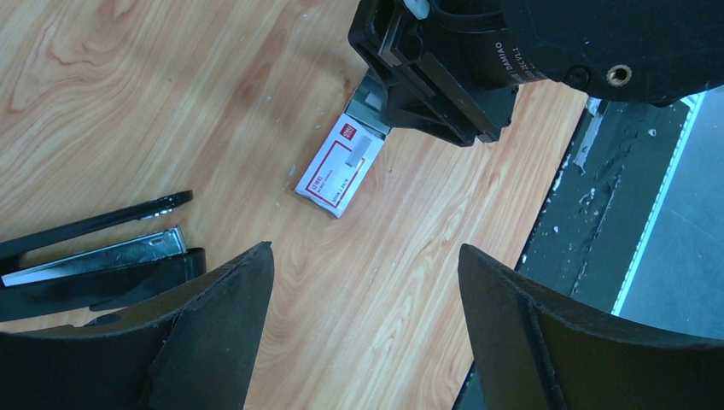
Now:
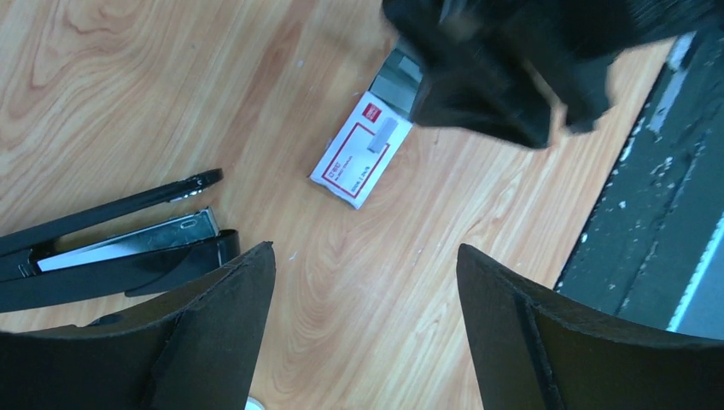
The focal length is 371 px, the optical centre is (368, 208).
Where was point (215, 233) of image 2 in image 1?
[183, 250]
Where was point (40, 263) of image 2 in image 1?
[4, 278]
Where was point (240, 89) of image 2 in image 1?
[212, 119]
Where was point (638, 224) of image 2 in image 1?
[570, 246]
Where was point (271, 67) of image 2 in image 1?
[241, 100]
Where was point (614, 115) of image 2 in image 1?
[545, 151]
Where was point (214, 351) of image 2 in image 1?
on the gripper
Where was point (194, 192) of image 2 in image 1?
[164, 211]
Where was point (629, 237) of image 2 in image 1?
[563, 258]
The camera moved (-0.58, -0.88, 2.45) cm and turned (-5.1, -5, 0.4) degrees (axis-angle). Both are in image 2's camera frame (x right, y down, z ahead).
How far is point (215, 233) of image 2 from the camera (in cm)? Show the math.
Match in image 1: (183, 250)
Lens distortion: small
Corrected for the turn = (183, 250) rotated by (5.1, 5, -0.4) degrees = (223, 217)
Parallax in y = 217 - 233 = -16 px
Pixels from centre = 217 - 208 = 9 px
Depth = (focal length * move down - pixels from centre * move ahead) / parallax = (371 * (-0.88) - 9 * 2.45) / (-16) = (-326.48 - 22.05) / (-16) = -348.53 / (-16) = 21.8 cm
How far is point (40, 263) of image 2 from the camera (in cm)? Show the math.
Match in image 1: (4, 278)
Lens distortion: small
Corrected for the turn = (4, 278) rotated by (5.1, 5, -0.4) degrees = (67, 243)
Parallax in x = 67 - 40 = 27 px
Pixels from centre = 67 - 368 = -301 px
Depth = (focal length * move right - pixels from centre * move ahead) / parallax = (371 * (-0.58) - (-301) * 2.45) / 27 = (-215.18 - (-737.45)) / 27 = 522.27 / 27 = 19.3 cm
